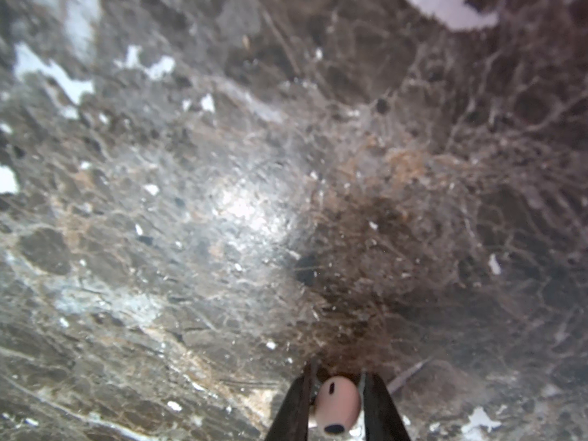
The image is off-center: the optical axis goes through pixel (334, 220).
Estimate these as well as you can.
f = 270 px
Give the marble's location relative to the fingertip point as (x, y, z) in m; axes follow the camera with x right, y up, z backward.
(0.019, 0.058, 0.023)
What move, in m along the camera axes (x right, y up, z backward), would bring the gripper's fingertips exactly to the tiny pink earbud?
(0.003, -0.001, 0.006)
